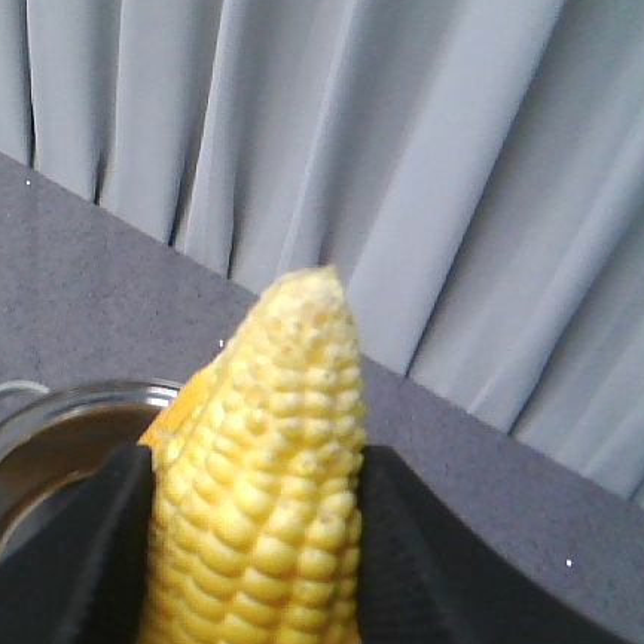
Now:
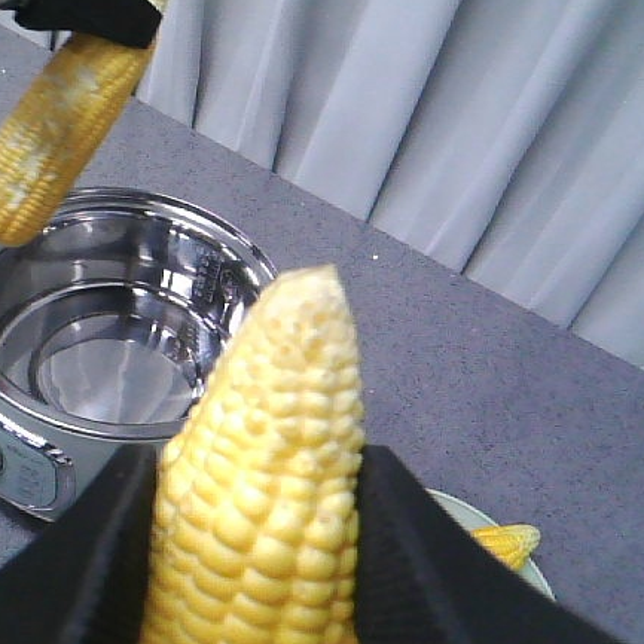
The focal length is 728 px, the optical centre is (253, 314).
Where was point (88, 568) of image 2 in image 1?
on the gripper
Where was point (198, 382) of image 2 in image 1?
hidden
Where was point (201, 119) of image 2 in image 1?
[236, 269]
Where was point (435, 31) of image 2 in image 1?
[462, 197]
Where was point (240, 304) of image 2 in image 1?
hidden
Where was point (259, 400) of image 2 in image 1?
moved
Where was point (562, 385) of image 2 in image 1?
[624, 572]
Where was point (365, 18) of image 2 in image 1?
[391, 182]
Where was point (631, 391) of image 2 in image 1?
out of view
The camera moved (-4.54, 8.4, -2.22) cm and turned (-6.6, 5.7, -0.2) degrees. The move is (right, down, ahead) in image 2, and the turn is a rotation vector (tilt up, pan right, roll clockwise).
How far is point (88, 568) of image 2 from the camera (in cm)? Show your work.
Same point in image 1: it moves with the camera, so can't triangulate
Depth ≈ 7.8 cm
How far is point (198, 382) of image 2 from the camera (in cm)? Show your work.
Same point in image 1: hidden, so can't triangulate
Depth ≈ 58.6 cm
